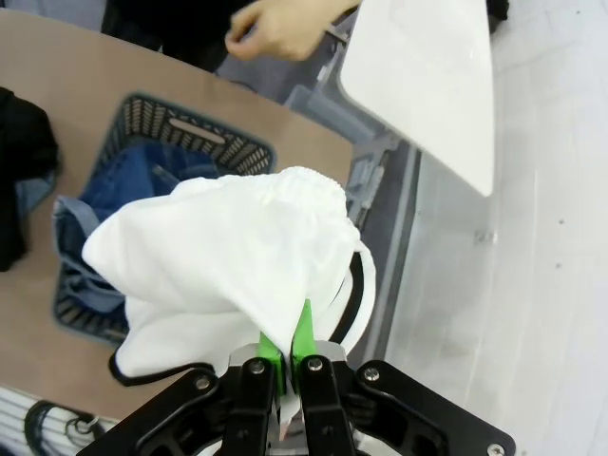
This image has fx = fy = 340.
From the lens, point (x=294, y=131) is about 617 millimeters away.
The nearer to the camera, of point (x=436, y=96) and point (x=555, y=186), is point (x=436, y=96).
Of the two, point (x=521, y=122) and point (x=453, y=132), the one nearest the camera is point (x=453, y=132).
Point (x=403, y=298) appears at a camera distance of 1769 millimeters.
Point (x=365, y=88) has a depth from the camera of 725 millimeters.
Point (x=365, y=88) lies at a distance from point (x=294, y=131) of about 236 millimeters.
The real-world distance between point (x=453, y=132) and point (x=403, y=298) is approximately 1094 millimeters.
